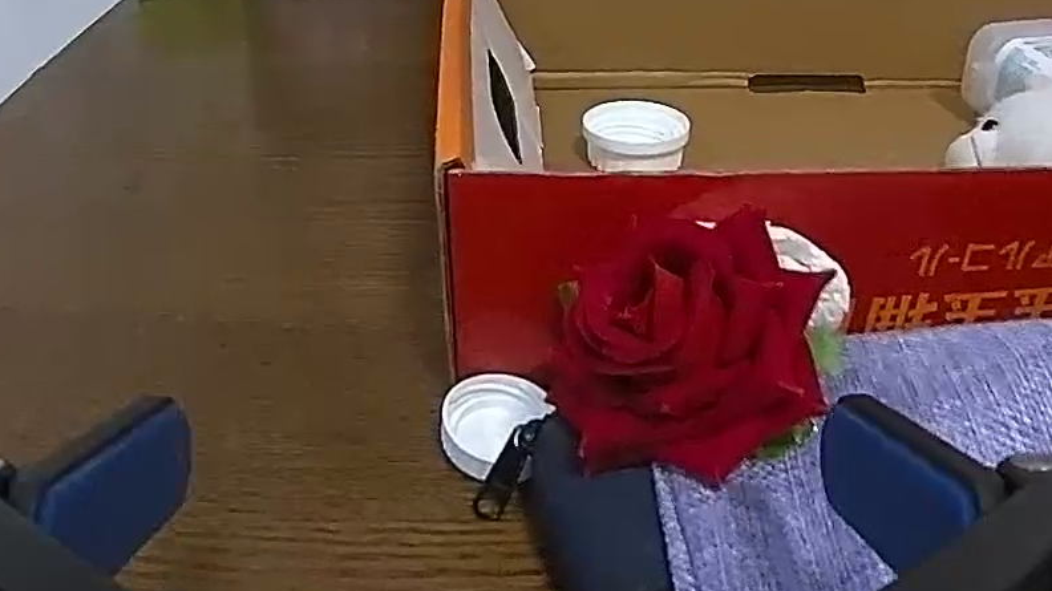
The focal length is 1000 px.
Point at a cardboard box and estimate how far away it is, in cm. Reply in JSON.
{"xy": [915, 249], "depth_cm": 23.7}
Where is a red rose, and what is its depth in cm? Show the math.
Position in the image: (690, 341)
Endpoints: (685, 218), (685, 474)
Size in pixels = 474 - 218 = 256 px
True size ≈ 5.1 cm
Distance = focal length × true size / size in pixels = 1000 × 5.1 / 256 = 19.9 cm
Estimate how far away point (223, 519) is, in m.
0.223
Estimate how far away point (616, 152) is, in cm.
37.2
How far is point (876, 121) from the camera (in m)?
0.424
